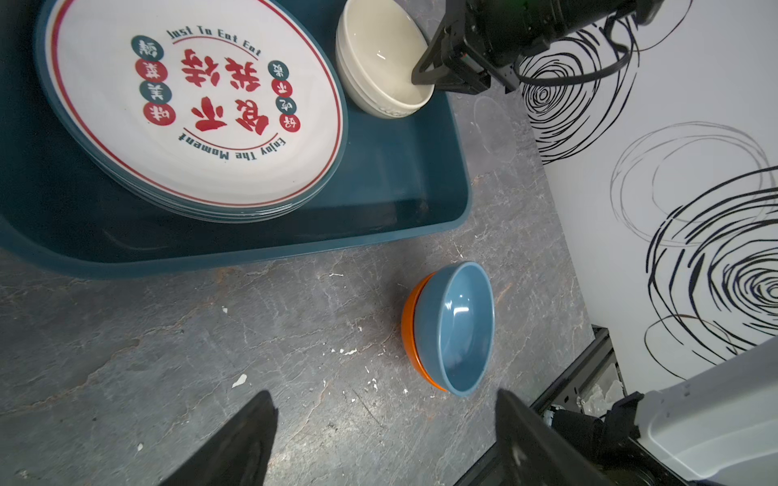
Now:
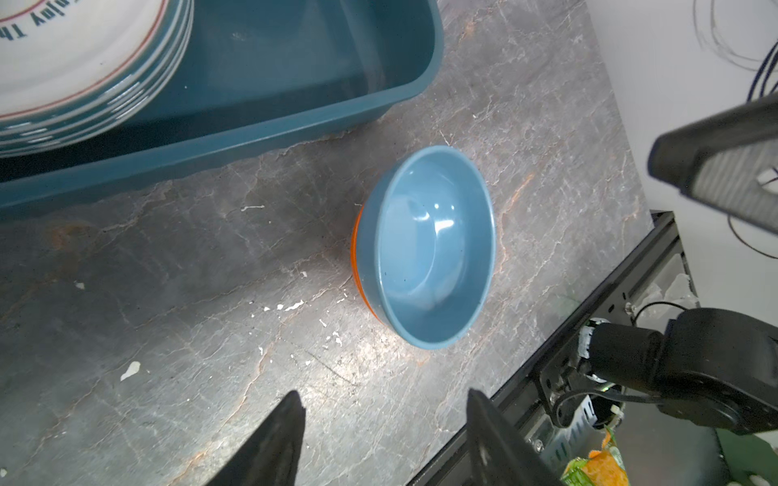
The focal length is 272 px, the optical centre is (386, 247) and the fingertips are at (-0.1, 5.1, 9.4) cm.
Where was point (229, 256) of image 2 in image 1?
[317, 307]
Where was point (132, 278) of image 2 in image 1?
[256, 310]
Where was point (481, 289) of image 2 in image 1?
[484, 360]
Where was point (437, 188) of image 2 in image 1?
[462, 286]
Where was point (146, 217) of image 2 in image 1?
[273, 270]
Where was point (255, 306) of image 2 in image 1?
[326, 347]
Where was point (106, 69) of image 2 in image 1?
[297, 186]
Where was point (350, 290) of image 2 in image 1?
[387, 347]
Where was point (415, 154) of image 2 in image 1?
[462, 265]
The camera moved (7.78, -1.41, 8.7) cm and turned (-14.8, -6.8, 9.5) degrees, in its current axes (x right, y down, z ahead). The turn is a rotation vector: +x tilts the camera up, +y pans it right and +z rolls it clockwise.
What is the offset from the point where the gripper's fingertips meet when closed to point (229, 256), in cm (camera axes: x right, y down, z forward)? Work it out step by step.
In image 1: (317, 307)
Lens distortion: small
Corrected for the turn = (317, 307) rotated by (14.8, 6.8, -9.5) degrees = (356, 243)
Disparity in x = 356 - 229 = 127 px
Pixels from centre = 356 - 386 = -30 px
Depth = (focal length * move right - pixels from centre * move ahead) / disparity = (272 * 7.78 - (-30) * 8.7) / 127 = (2116.16 - (-261)) / 127 = 2377.16 / 127 = 18.7 cm
Right of the camera = (x - centre x) * depth / focal length = (229 - 386) * 18.7 / 272 = -10.8 cm
Down from the camera = (y - centre y) * depth / focal length = (256 - 247) * 18.7 / 272 = 0.6 cm
Offset = (right, down, depth) - fingertips = (-10.8, 0.6, 18.7) - (-0.1, 5.1, 9.4) = (-10.7, -4.5, 9.3) cm
If I closed now, would that point be between the fingertips? no
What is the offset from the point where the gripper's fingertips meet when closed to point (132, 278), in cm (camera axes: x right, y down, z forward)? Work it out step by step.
In image 1: (256, 310)
Lens distortion: small
Corrected for the turn = (256, 310) rotated by (14.8, 6.8, -9.5) degrees = (303, 254)
Disparity in x = 303 - 132 = 171 px
Pixels from centre = 303 - 386 = -83 px
Depth = (focal length * move right - pixels from centre * move ahead) / disparity = (272 * 7.78 - (-83) * 8.7) / 171 = (2116.16 - (-722.1)) / 171 = 2838.26 / 171 = 16.6 cm
Right of the camera: about -15.6 cm
Down from the camera: about 1.7 cm
Offset = (right, down, depth) - fingertips = (-15.6, 1.7, 16.6) - (-0.1, 5.1, 9.4) = (-15.5, -3.4, 7.2) cm
If I closed now, would that point be between the fingertips? no
